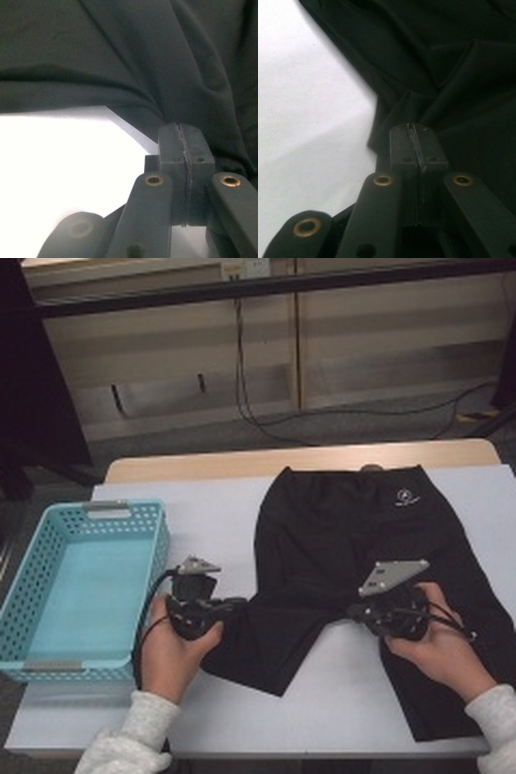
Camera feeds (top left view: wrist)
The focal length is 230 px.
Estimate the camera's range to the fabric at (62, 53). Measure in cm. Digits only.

11.6

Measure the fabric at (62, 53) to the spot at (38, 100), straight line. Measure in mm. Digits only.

26

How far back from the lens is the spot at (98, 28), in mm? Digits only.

122

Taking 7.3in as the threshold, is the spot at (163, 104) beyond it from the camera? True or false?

False

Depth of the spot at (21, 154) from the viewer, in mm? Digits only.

122

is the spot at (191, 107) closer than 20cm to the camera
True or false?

True

